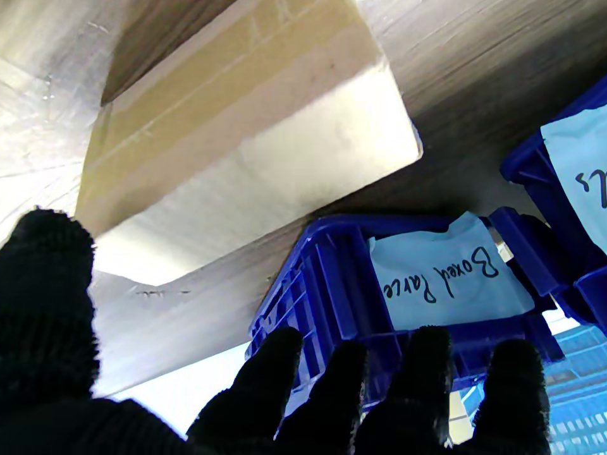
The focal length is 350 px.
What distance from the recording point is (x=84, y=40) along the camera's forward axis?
0.145m

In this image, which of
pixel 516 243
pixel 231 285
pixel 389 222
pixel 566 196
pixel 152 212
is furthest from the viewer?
pixel 231 285

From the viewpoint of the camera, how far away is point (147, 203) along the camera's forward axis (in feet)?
0.375

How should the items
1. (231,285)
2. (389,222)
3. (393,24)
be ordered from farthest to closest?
1. (231,285)
2. (389,222)
3. (393,24)

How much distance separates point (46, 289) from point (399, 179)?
0.232m

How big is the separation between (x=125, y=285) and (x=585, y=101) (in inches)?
15.03

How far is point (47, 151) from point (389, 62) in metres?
0.184

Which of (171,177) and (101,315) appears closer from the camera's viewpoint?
(171,177)

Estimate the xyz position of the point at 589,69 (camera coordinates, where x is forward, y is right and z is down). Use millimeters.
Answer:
(200, 173, -96)

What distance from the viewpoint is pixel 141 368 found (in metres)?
0.589

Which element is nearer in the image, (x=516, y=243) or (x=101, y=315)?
(x=516, y=243)

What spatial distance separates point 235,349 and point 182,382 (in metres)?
0.165

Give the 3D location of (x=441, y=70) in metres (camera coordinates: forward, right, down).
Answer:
(0.184, 0.075, -0.085)

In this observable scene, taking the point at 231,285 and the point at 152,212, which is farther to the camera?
the point at 231,285

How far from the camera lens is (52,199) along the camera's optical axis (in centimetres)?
21.7

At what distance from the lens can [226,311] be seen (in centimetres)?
42.9

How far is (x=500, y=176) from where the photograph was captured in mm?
279

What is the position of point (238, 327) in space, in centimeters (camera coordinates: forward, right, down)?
(48.8, -9.0, 14.0)

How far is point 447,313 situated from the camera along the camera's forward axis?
0.265 metres

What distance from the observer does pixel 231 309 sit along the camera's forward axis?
1.389 feet

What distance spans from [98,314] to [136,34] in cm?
31.5

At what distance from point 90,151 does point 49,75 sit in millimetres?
36

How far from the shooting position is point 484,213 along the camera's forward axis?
0.327 metres
